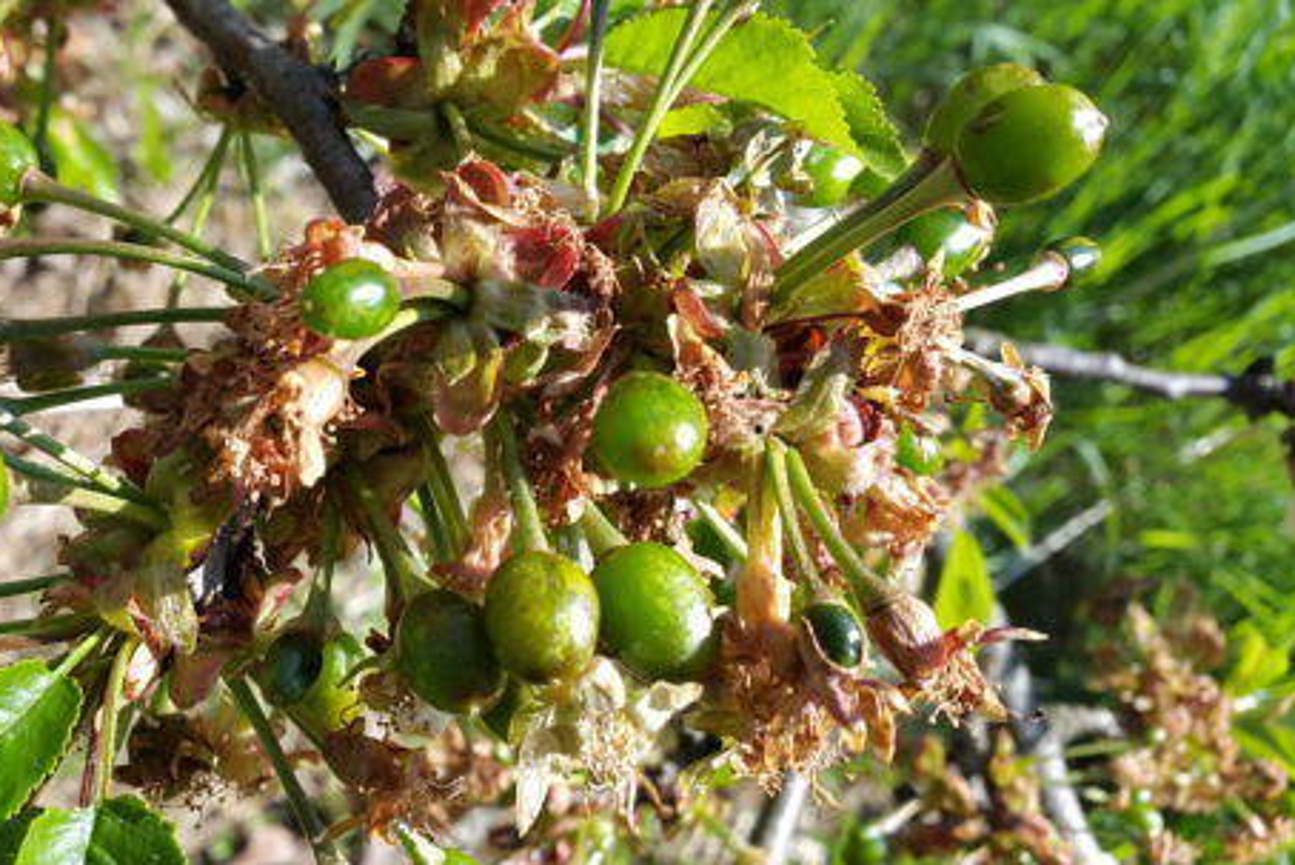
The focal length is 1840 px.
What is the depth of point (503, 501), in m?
0.14
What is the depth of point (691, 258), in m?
0.14
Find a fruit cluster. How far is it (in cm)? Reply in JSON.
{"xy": [526, 369], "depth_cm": 13.9}
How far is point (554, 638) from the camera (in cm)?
12.6
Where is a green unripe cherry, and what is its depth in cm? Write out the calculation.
Pixel: (1031, 144)
Endpoints: (959, 172), (1102, 112)
Size in the image = √((1102 − 959)² + (172 − 112)²) = 155 px
True size ≈ 1.1 cm
Distance from the camera = focal length × true size / size in the image = 1840 × 1.1 / 155 = 13.1 cm
